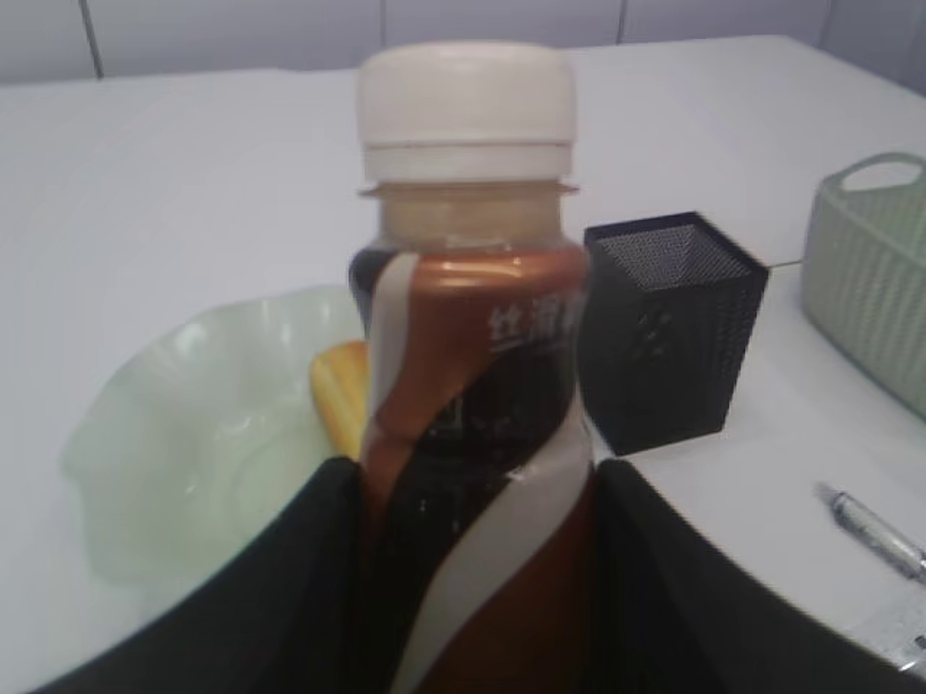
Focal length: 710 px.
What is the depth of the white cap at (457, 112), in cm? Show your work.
Real span ≈ 2.8 cm
Edges: (359, 112), (573, 112)
Span in the image = 573 − 359 = 214 px
Distance from the camera = focal length × real span ÷ span in the image = 710 × 2.8 ÷ 214 = 9.3 cm
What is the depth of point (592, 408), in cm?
42.5
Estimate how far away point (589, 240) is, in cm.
39.5
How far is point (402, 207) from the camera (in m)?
0.092
